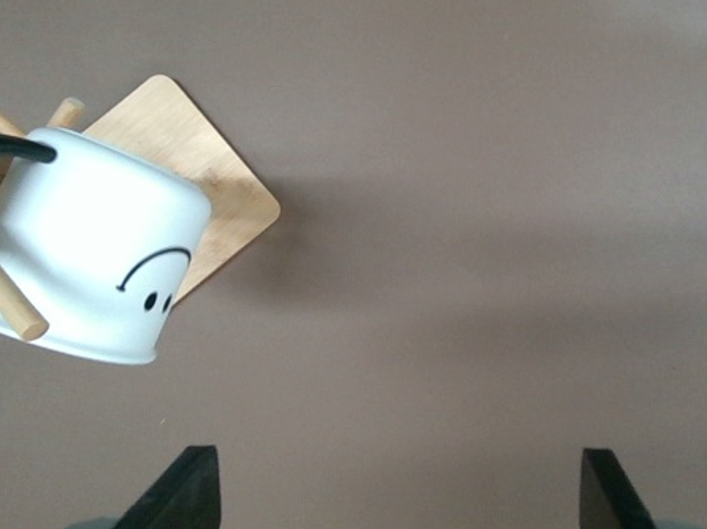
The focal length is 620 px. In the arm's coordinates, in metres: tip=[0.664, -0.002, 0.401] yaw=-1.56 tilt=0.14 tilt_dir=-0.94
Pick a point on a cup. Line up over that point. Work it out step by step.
Cup: at (91, 227)
Going straight down, the gripper lands at: (380, 313)
Gap right in the picture ≈ -0.126 m
Gap up in the picture ≈ 0.072 m
Picture right, in the arm's axes = (cos(yaw), sin(yaw)) = (cos(-1.56), sin(-1.56)) = (0.011, -1.000)
Picture up, in the arm's axes = (-sin(yaw), cos(yaw)) = (1.000, 0.011)
Move = gap right × picture right + gap up × picture up = -0.126 × (0.011, -1.000) + 0.072 × (1.000, 0.011) = (0.071, 0.127) m
New position = tip + move = (0.664, -0.002) + (0.071, 0.127) = (0.735, 0.125) m
Distance to move = √(0.071² + 0.127²) = 0.145 m
Already lined up (within 0.02 m)? 0.145 ≥ 0.02, so no
